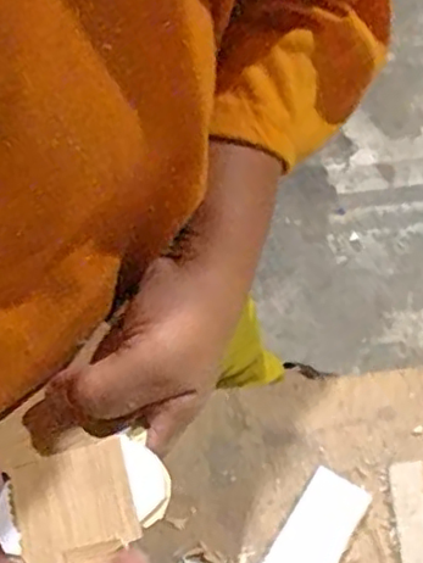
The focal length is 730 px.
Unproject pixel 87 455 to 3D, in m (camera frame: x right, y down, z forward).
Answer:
(-0.053, 0.073, 0.305)

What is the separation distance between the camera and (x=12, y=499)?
0.991 ft

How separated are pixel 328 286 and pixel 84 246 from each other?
1070 mm

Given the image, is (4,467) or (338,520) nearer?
(4,467)

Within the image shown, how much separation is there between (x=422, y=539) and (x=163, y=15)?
1.018 feet

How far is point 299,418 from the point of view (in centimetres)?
43.6

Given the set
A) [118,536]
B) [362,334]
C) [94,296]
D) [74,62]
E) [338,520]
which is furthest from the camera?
[362,334]

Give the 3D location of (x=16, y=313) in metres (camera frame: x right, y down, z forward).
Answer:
(-0.078, 0.014, 0.302)

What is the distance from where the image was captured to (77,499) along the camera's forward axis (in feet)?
0.976

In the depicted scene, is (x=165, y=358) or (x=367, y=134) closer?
(x=165, y=358)

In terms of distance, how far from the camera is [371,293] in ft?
4.363

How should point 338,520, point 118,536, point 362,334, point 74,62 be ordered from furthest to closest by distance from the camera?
1. point 362,334
2. point 338,520
3. point 118,536
4. point 74,62

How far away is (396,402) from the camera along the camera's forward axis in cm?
44.2

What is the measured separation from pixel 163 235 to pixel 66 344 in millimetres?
63

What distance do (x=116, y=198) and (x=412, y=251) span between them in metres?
1.144

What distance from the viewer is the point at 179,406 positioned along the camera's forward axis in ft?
1.020

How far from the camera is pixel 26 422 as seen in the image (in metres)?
0.317

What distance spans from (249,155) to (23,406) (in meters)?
0.156

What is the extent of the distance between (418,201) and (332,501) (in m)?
1.066

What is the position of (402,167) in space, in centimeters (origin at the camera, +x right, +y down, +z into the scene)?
(36.4, -21.4, 142.0)

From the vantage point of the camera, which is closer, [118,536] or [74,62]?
[74,62]

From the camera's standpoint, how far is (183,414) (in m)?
0.312

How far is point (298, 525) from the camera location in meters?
0.407
